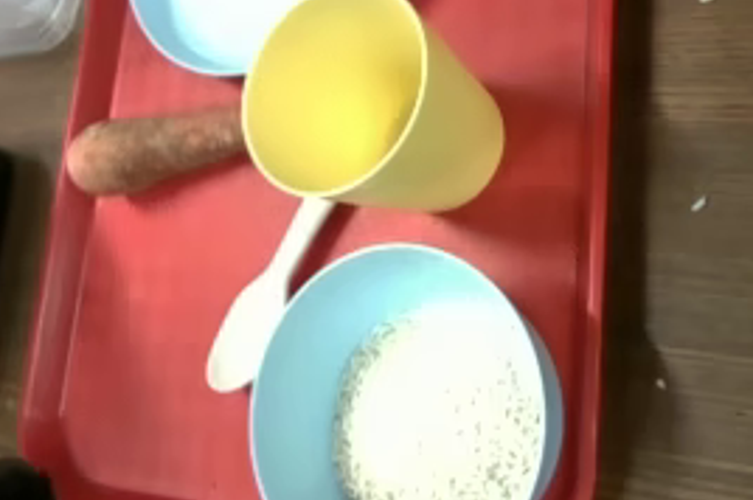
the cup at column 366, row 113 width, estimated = 9 cm
